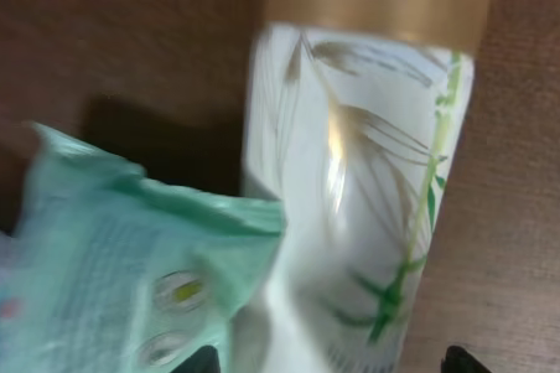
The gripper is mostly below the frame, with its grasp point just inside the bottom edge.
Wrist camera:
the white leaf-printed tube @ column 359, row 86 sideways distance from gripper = 0.008 m right
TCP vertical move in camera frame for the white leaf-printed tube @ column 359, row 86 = up
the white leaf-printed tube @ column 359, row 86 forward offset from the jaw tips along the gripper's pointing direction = 0.019 m
